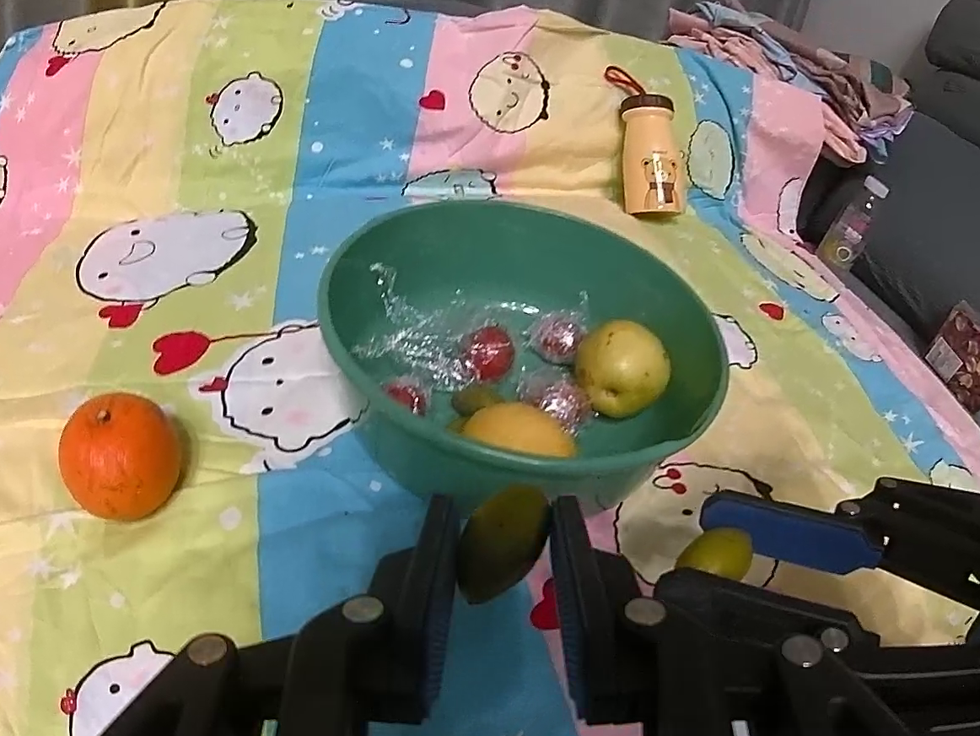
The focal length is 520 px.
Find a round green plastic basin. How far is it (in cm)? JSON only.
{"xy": [374, 270], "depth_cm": 27.7}
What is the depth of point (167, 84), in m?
0.366
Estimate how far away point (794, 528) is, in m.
0.135
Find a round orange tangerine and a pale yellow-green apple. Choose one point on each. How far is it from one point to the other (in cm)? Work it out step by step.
Round orange tangerine: pixel (119, 456), depth ≈ 17.5 cm
Pale yellow-green apple: pixel (623, 367), depth ≈ 27.4 cm
Difference across the image ≈ 23.4 cm
Depth difference = 27.4 − 17.5 = 9.9 cm
Distance = √(difference across the image² + depth difference²) = √(23.4² + 9.9²) = 25.4 cm
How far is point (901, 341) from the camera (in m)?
0.553
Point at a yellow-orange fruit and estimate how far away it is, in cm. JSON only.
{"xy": [519, 430], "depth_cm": 22.3}
